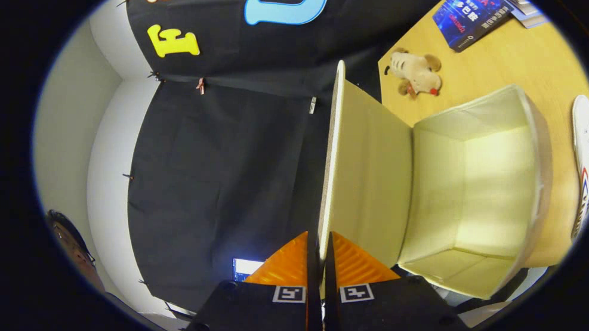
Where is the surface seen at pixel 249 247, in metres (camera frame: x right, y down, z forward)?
(-0.249, 0.499, 0.939)

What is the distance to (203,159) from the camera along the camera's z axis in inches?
38.33

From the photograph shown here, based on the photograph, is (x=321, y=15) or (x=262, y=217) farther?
(x=262, y=217)

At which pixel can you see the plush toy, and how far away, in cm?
[415,73], 39.3 cm

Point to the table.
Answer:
[506,64]

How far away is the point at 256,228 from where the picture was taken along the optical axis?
0.96 m

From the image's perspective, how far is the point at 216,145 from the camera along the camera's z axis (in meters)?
0.99

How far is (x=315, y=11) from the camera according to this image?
519 millimetres

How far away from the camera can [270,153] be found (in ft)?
3.35

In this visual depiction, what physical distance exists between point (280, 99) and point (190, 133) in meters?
0.56

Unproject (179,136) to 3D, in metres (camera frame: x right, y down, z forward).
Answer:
(-0.661, -0.173, 0.972)

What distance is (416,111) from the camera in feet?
1.56

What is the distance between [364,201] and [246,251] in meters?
0.95

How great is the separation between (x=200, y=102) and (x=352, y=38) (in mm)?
903

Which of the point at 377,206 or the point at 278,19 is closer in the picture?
the point at 377,206

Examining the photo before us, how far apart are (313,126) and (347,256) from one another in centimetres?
101.2

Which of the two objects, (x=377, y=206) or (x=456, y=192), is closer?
(x=377, y=206)

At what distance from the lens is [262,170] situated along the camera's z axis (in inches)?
39.59

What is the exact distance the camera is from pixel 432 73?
1.162ft

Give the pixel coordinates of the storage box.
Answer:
[470,172]

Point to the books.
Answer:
(470, 13)
